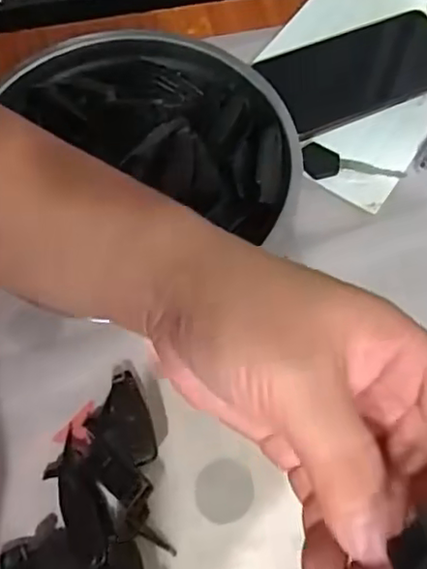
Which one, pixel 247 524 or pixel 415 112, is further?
pixel 415 112

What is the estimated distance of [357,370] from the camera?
189 millimetres

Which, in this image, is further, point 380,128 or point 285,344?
point 380,128

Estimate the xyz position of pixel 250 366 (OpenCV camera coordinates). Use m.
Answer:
(0.011, 0.022, 0.179)

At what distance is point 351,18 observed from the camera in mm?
475

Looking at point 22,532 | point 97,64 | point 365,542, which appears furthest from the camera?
point 97,64

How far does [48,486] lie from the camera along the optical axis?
36.4 centimetres

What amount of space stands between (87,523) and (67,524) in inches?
0.44

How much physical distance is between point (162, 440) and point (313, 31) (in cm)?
32.4

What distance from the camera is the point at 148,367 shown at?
38.2 centimetres

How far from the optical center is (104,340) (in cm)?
38.5

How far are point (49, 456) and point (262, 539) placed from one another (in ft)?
0.41

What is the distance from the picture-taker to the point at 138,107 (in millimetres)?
361

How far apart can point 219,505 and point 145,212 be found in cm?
20.5

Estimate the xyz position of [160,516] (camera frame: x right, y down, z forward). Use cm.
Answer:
(-2.7, 12.1, 36.0)

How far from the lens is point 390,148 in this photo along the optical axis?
1.446 feet

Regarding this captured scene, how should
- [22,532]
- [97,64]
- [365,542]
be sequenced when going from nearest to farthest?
1. [365,542]
2. [22,532]
3. [97,64]

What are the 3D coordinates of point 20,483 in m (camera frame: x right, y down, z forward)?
(-0.103, 0.105, 0.367)

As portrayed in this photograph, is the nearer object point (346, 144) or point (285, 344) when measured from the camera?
point (285, 344)

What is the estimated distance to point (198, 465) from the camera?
1.218 feet

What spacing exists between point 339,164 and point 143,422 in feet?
0.71

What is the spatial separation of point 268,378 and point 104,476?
0.21 meters

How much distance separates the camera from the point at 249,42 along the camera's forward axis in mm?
476
